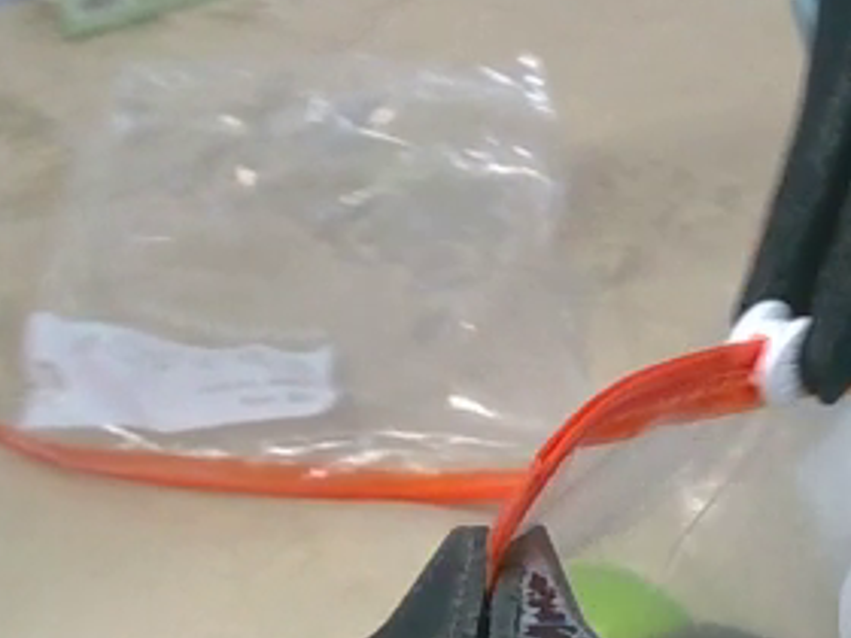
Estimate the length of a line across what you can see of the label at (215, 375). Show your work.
Physical size ≈ 11.7 cm
Endpoints: (26, 371), (333, 379)
Size in pixels = √((333 − 26)² + (379 − 371)²) = 307 px
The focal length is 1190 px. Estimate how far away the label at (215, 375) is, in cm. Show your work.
Distance = focal length × physical size ÷ size in pixels = 1190 × 11.7 ÷ 307 = 45.4 cm
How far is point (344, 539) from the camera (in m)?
0.46
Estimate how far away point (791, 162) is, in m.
0.19
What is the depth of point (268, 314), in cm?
53.4
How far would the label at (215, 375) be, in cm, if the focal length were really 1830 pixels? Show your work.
Distance = focal length × physical size ÷ size in pixels = 1830 × 11.7 ÷ 307 = 69.7 cm
